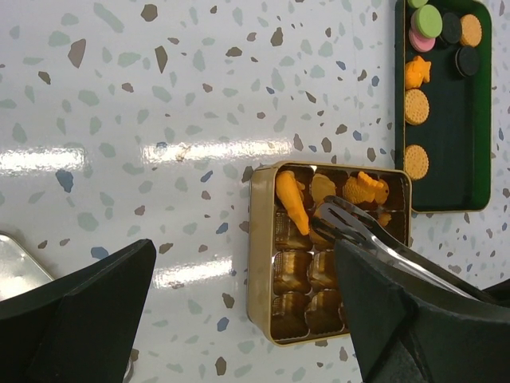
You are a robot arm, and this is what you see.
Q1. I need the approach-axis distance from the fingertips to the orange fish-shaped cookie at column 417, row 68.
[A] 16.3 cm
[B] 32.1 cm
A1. [B] 32.1 cm

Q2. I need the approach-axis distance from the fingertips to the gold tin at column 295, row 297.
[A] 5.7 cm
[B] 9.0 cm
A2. [A] 5.7 cm

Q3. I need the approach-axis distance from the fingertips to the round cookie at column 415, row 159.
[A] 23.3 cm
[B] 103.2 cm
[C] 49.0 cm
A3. [A] 23.3 cm

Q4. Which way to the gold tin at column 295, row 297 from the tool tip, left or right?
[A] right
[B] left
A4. [A] right

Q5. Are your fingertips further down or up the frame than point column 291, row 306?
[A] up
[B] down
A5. [A] up

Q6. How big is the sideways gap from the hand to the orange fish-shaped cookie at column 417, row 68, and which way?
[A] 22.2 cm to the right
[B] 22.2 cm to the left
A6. [A] 22.2 cm to the right

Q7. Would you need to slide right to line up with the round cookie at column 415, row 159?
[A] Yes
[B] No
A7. [A] Yes

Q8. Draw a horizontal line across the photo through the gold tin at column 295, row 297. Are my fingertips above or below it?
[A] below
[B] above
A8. [B] above

